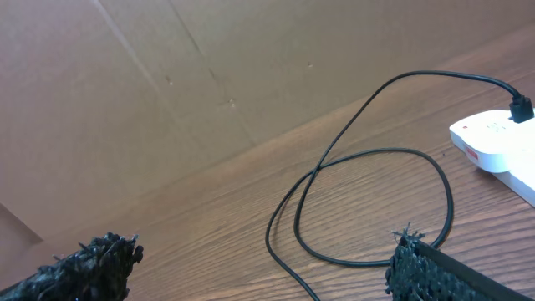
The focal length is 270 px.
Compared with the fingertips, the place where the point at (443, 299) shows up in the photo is lower.
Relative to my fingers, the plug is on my right.
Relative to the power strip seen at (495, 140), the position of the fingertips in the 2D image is lower.
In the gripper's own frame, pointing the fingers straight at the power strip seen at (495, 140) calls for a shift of 8.4 inches right and 1.0 inches down.
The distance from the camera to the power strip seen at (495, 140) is 9.9 inches.
